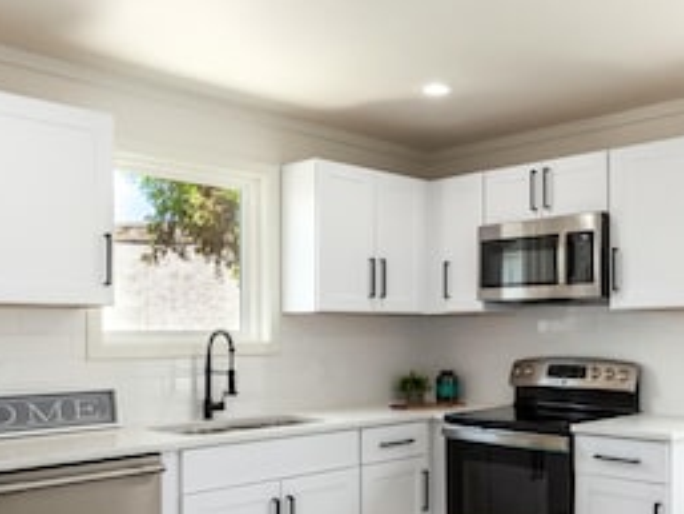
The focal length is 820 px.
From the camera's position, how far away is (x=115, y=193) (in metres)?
3.80

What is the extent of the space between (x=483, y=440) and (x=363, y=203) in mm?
1380

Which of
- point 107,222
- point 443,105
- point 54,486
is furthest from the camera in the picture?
point 443,105

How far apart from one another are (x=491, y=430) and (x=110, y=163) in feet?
6.68

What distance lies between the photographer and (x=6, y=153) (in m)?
3.20

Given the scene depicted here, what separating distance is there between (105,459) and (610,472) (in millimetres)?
2022

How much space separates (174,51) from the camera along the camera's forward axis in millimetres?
3480

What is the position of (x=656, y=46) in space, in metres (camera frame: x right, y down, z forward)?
(1.26, -0.83, 3.17)

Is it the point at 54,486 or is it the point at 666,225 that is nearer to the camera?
the point at 54,486

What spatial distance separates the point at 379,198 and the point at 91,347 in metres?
1.63

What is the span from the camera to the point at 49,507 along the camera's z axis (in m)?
2.89

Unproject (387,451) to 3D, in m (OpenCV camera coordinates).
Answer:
(0.23, 0.95, 3.96)

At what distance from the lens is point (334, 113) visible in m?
4.33

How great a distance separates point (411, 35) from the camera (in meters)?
3.18

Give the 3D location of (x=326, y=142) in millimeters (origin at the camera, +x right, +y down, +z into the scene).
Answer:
(-64, -624, 4630)

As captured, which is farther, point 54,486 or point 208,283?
point 208,283

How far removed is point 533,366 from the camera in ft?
14.1

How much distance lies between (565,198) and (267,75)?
1507 millimetres

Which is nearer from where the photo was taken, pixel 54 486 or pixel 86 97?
pixel 54 486

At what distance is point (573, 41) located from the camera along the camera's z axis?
316 centimetres

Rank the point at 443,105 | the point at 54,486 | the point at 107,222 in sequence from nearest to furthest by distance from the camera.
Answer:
the point at 54,486, the point at 107,222, the point at 443,105

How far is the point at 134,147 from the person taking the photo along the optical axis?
3873 millimetres

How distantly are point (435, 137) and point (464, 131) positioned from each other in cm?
20
